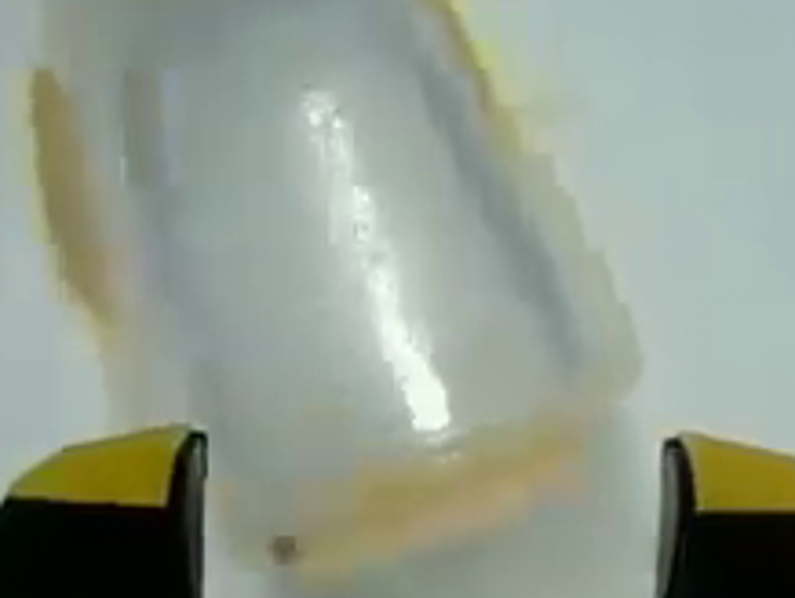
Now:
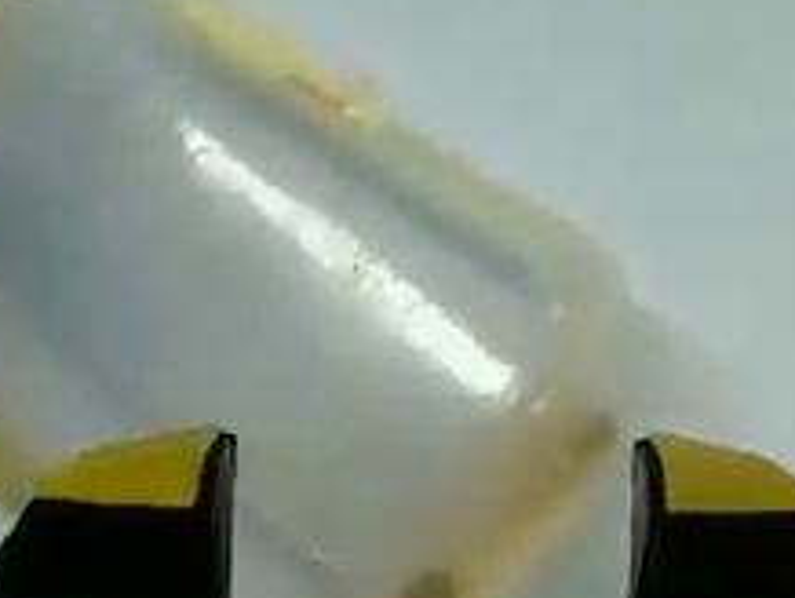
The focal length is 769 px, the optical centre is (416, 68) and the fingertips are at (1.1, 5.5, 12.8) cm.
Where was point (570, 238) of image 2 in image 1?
[623, 325]
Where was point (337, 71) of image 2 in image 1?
[522, 83]
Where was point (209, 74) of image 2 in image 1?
[415, 16]
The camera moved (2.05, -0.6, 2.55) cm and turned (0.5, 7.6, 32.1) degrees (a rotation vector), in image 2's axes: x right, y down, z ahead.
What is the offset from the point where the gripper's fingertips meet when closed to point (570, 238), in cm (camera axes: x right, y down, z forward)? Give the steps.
Same point in image 1: (623, 325)
Lens distortion: too large to triangulate
Depth ~ 20.4 cm
Right of the camera ~ 4.2 cm
Down from the camera ~ 4.7 cm
Offset = (right, down, depth) - fingertips = (4.2, 4.7, 20.4) - (1.1, 5.5, 12.8) = (3.1, -0.8, 7.6) cm
Between the fingers? no
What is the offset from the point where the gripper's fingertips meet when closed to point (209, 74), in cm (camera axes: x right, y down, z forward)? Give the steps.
Same point in image 1: (415, 16)
Lens distortion: too large to triangulate
Depth ~ 25.0 cm
Right of the camera ~ -6.9 cm
Down from the camera ~ 0.2 cm
Offset = (right, down, depth) - fingertips = (-6.9, 0.2, 25.0) - (1.1, 5.5, 12.8) = (-8.0, -5.3, 12.2) cm
Between the fingers? no
